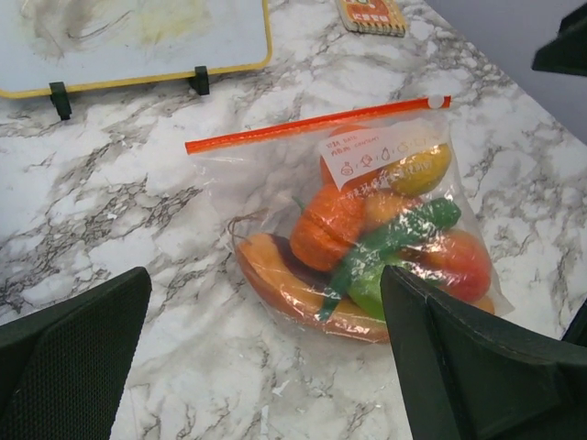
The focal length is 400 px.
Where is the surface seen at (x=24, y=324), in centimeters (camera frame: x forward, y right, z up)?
(8.9, -6.2, -2.4)

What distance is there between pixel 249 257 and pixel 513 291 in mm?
320

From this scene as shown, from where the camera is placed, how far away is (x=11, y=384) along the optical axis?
0.071 m

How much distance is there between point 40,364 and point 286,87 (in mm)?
483

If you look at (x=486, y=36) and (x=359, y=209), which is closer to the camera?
(x=359, y=209)

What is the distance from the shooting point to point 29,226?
34.9 centimetres

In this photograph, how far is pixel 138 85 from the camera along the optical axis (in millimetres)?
452

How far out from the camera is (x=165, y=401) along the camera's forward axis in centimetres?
31.7

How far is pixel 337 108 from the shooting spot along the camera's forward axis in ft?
1.718

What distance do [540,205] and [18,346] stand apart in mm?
613

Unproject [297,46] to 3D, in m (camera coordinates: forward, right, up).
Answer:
(0.559, 0.005, 0.244)

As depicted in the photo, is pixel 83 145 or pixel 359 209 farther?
pixel 83 145

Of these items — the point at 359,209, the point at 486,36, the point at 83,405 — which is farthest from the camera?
the point at 486,36

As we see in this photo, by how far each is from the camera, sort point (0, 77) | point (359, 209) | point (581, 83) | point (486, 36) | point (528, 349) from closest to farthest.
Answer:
point (528, 349) → point (359, 209) → point (0, 77) → point (581, 83) → point (486, 36)

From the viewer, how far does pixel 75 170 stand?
1.266ft

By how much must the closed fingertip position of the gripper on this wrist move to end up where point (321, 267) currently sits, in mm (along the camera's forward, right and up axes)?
(192, 34, -20)

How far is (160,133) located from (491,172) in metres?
0.434

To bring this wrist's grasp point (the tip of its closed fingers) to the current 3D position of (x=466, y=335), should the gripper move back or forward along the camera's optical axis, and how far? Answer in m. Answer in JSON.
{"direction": "back", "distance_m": 0.065}

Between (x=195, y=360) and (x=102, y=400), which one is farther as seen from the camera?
(x=195, y=360)

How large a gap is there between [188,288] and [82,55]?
25.8 cm

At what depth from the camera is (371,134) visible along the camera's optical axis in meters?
0.364

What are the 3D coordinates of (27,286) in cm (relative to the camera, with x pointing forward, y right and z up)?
(32.7, -22.5, -5.6)

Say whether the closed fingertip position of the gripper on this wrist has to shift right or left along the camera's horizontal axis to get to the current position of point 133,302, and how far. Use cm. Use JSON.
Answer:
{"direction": "left", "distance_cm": 4.3}

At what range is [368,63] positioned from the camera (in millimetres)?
583

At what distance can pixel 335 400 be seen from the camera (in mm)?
355

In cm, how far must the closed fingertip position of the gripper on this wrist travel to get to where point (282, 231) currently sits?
26.6

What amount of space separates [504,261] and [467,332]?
0.455m
